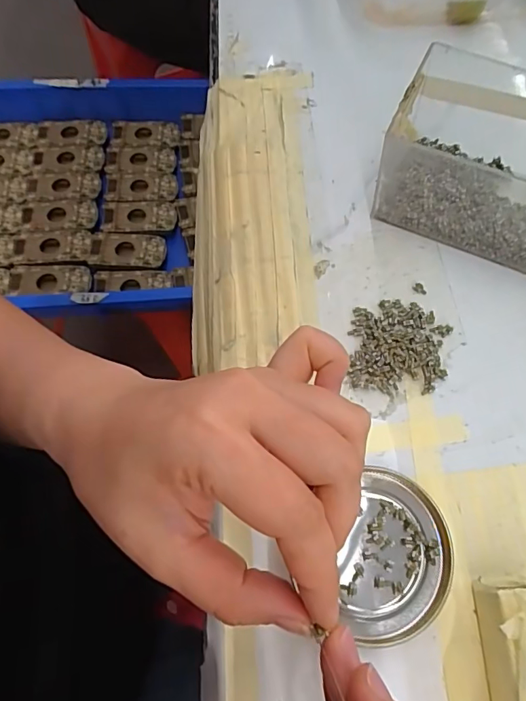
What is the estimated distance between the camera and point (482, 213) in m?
0.29

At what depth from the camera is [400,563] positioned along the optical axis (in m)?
0.23

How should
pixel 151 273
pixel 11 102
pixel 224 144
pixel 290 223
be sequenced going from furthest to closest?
pixel 11 102, pixel 151 273, pixel 224 144, pixel 290 223

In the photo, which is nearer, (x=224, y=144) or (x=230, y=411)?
(x=230, y=411)

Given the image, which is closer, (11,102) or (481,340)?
(481,340)

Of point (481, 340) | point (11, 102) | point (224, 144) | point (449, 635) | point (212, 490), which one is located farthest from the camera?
point (11, 102)

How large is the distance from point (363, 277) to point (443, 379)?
0.08 meters

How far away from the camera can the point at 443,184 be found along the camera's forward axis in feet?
0.98

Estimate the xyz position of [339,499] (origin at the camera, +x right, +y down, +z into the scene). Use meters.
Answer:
(0.025, 0.048, 0.149)

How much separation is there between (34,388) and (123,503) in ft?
0.28

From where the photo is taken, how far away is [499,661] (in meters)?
0.21

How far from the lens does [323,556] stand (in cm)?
14.3

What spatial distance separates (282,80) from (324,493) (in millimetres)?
343

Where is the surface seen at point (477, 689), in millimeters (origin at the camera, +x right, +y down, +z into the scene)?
(100, 157, 209)

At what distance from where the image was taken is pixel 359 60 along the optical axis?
407mm

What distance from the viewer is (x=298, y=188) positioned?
0.33 meters

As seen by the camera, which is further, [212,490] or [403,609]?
[403,609]

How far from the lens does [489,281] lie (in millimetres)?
293

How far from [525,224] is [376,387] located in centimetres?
15.3

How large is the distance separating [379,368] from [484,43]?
1.149 ft

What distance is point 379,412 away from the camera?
264 millimetres

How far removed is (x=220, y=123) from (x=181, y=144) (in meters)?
0.39

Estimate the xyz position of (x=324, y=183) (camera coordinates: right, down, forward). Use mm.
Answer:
(45, -119, 330)
